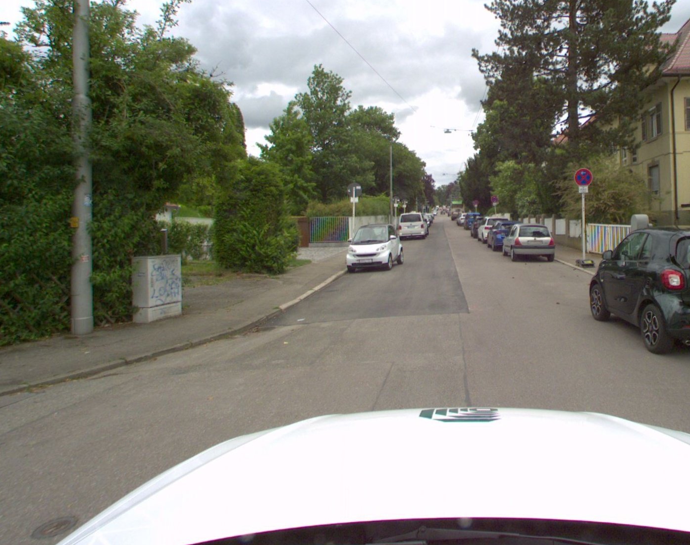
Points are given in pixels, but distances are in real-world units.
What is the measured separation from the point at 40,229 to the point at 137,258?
162 cm

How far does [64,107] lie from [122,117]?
745 mm

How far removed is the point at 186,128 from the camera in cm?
791

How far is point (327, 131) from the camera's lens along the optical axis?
41.5m

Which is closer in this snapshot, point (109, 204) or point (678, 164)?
point (109, 204)

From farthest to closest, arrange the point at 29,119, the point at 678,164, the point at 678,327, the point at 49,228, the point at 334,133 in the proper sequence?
the point at 334,133 > the point at 678,164 > the point at 49,228 > the point at 29,119 > the point at 678,327

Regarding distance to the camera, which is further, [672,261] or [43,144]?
[43,144]

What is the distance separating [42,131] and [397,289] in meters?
7.05

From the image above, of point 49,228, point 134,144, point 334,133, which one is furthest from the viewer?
point 334,133

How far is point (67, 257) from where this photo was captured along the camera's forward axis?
819cm

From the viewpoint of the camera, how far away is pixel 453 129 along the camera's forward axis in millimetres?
29554

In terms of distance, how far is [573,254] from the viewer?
1866 centimetres

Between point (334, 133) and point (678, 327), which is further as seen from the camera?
point (334, 133)

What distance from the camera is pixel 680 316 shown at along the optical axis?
16.1ft

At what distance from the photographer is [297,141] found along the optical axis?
3191 cm

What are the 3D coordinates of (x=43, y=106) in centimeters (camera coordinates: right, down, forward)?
(-408, -234, 769)

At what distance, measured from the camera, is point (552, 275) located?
1279 cm

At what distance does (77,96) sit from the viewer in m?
8.02

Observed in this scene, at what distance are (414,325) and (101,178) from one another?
5.42m

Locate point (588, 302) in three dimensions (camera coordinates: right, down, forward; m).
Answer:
(4.66, 0.60, 8.48)

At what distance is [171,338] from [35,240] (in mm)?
2195

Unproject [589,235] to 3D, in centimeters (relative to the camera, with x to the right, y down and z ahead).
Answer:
(1065, -150, 1914)

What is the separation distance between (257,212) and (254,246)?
101 cm
